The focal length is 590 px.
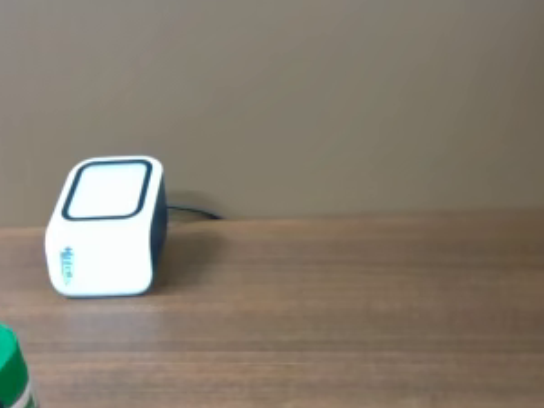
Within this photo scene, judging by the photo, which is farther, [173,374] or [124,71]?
[124,71]

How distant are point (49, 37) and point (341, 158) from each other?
1.029 ft

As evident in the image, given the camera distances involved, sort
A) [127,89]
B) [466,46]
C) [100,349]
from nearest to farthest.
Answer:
[100,349], [466,46], [127,89]

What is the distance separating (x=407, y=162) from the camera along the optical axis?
61.6cm

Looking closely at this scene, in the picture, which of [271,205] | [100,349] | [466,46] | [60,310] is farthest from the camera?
[271,205]

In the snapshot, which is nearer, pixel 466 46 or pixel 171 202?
pixel 466 46

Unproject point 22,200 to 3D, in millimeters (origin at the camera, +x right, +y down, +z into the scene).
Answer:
(-274, -4, 660)

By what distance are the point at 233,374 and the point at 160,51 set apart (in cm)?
33.2

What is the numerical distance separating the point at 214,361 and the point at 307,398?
0.078 metres

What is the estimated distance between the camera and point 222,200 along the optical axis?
64.7cm

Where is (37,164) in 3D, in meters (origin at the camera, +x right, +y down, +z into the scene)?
(-0.250, -0.042, 0.641)

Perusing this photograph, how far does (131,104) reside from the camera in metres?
0.609

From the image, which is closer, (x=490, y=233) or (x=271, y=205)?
(x=490, y=233)

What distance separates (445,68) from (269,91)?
0.175 m

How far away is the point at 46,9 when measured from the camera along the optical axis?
57.6 cm

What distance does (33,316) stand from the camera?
493 millimetres

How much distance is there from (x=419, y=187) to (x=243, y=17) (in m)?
0.252

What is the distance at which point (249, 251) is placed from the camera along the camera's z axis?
1.892 feet

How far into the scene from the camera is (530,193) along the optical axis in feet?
2.038

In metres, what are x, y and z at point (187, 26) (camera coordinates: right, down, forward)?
(-0.080, -0.171, 0.574)

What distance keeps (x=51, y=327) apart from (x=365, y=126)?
1.147ft

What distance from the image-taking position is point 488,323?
440 mm

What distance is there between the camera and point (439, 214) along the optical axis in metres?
0.624
